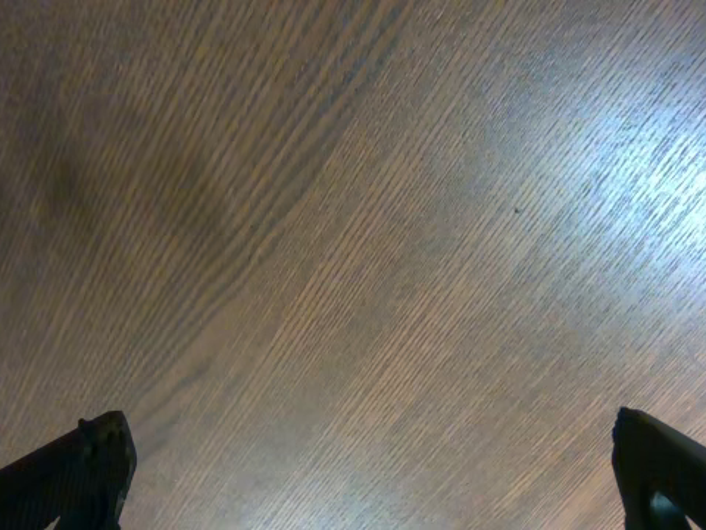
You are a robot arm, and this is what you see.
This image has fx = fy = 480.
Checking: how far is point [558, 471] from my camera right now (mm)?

About 264 mm.

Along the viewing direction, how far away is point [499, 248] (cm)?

About 21.6 cm.

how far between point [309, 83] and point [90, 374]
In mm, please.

About 172 mm.

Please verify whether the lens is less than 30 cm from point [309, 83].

Yes.

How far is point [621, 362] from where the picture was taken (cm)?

About 24.0 cm.

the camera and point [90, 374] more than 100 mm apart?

Yes.

